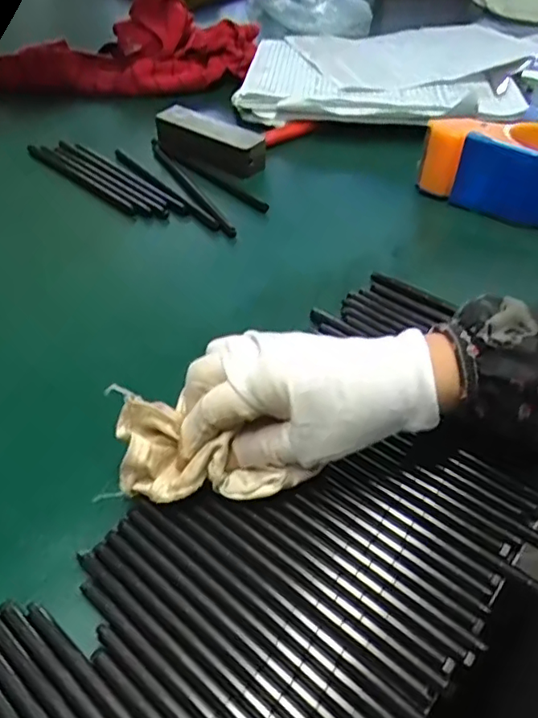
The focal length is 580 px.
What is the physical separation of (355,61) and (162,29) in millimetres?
231

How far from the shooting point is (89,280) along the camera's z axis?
2.160ft

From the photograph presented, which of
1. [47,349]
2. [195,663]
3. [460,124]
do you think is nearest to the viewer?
[195,663]

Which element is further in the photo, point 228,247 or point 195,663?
point 228,247

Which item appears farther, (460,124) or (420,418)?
(460,124)

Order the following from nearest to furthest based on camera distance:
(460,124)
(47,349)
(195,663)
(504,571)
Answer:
(195,663) → (504,571) → (460,124) → (47,349)

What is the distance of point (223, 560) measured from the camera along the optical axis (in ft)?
0.935

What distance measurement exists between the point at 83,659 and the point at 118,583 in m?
0.035

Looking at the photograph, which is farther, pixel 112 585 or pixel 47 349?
pixel 47 349

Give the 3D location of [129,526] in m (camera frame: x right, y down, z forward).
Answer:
(-0.072, 0.086, 0.299)

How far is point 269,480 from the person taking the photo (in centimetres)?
29.6

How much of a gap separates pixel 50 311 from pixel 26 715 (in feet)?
1.697

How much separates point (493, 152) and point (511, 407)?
294 millimetres

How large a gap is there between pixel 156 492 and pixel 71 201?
1.466ft

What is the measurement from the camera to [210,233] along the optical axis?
1.664ft

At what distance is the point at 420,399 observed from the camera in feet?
0.884

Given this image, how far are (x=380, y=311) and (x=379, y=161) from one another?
9.93 inches

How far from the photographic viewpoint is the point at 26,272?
27.04 inches

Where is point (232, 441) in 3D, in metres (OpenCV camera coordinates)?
(-0.019, 0.042, 0.293)

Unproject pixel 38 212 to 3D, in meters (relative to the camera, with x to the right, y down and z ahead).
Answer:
(-0.262, -0.167, 0.662)

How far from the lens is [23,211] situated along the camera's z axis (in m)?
0.668

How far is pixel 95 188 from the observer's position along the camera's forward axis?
55.0cm

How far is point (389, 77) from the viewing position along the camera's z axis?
0.668 m
